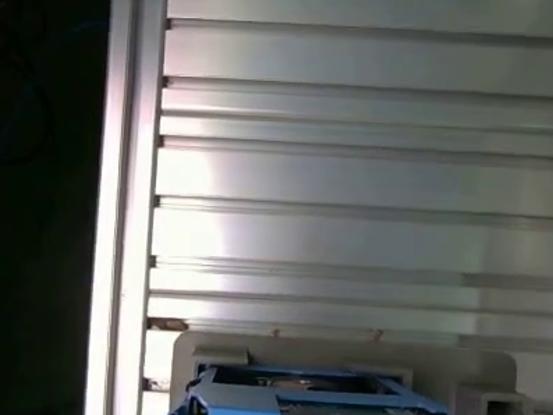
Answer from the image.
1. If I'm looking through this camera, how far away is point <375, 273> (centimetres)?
around 36.0 centimetres
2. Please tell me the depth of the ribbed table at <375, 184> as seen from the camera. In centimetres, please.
around 36.8 centimetres
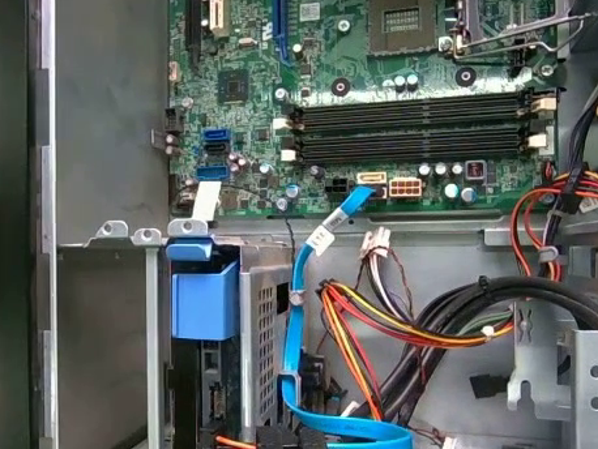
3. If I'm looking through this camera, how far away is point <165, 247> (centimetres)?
around 21.0 centimetres
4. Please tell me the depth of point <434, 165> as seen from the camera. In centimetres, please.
around 31.8 centimetres
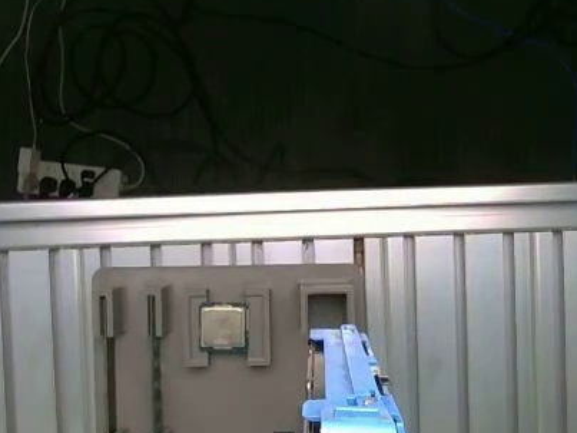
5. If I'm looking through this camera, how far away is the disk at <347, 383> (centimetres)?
around 16.6 centimetres
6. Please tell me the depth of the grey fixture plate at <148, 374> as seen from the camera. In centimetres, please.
around 43.6 centimetres
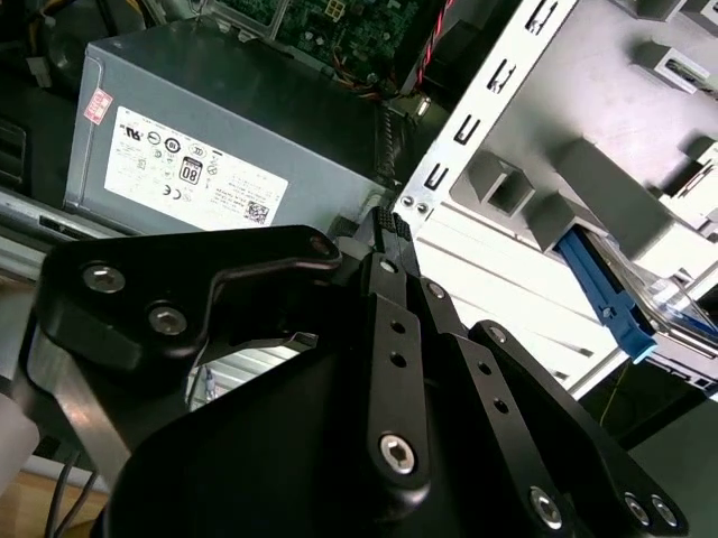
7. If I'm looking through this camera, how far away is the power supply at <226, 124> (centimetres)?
around 18.9 centimetres
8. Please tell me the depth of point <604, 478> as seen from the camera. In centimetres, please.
around 8.3 centimetres
